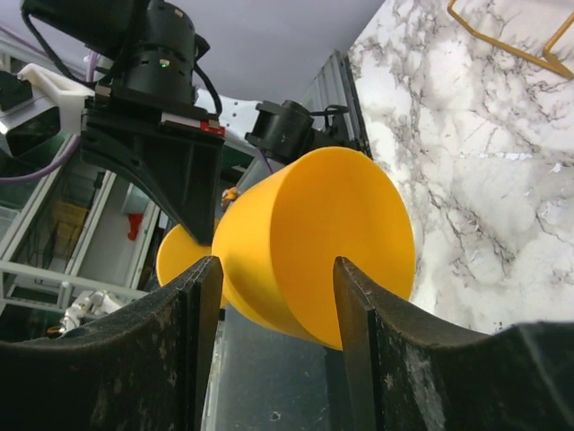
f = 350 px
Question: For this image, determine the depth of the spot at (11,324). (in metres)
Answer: roughly 2.239m

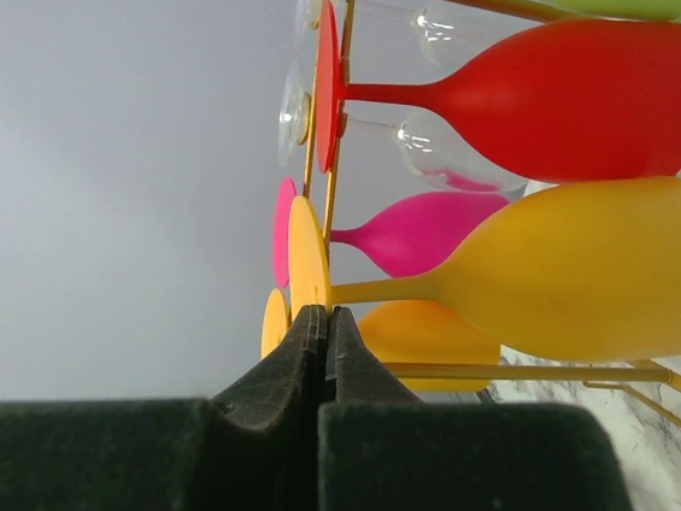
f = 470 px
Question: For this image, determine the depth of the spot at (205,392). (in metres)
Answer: roughly 0.780m

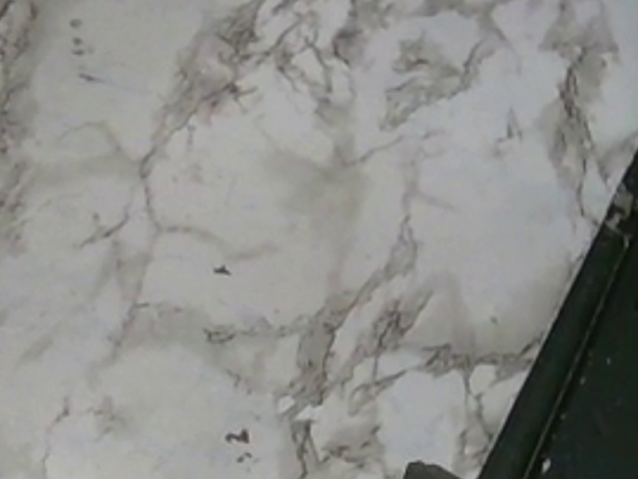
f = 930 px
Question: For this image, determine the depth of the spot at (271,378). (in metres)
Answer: roughly 0.394m

